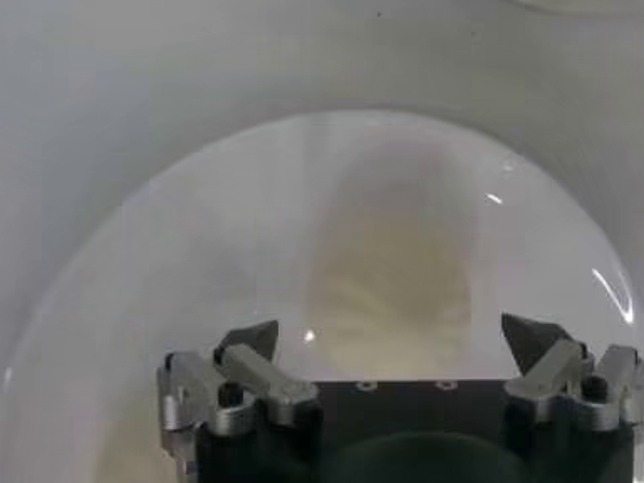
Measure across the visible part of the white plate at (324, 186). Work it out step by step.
True size ≈ 26.8 cm
Edge pixels: (11, 367), (580, 210)
Apparent size = sqrt((580 - 11)^2 + (367 - 210)^2) = 590 px
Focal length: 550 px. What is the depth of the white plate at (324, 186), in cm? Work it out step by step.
Distance = focal length * true size / apparent size = 550 * 26.8 / 590 = 25.0 cm
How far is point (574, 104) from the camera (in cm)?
30.6
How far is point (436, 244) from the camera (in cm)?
28.0
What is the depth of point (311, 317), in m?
0.27
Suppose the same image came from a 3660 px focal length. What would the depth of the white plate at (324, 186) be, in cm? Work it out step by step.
Distance = focal length * true size / apparent size = 3660 * 26.8 / 590 = 166.3 cm
